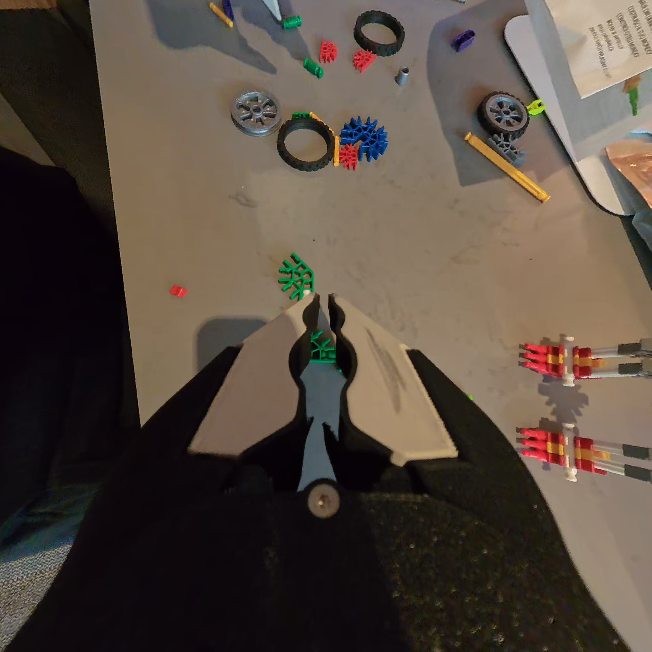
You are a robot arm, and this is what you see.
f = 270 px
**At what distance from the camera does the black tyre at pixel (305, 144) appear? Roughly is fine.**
22 cm from the camera.

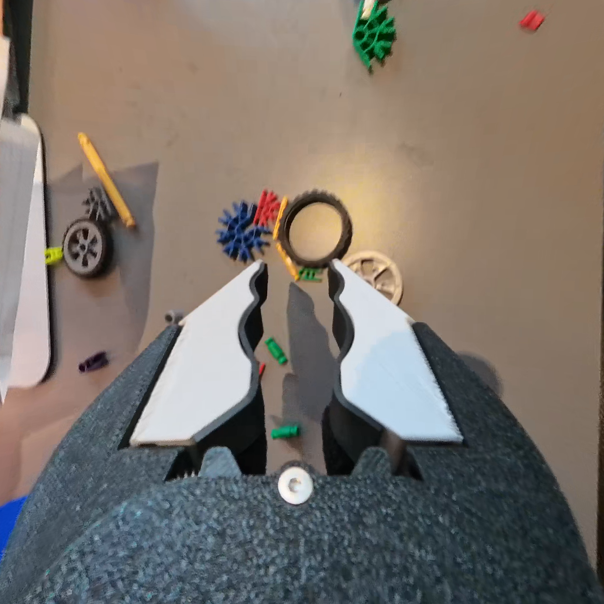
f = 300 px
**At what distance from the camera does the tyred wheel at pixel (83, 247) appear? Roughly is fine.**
23 cm from the camera.

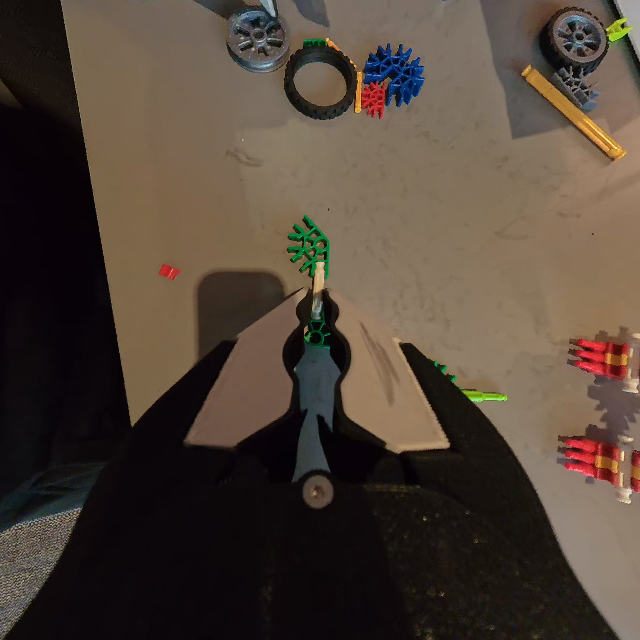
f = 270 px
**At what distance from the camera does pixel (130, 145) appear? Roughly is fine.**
16 cm from the camera.

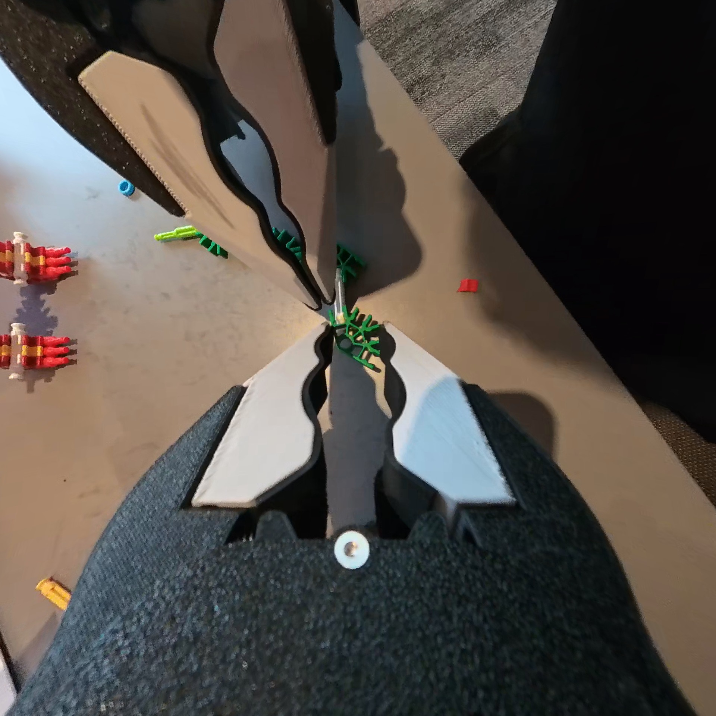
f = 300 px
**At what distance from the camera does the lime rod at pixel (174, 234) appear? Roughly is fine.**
18 cm from the camera.

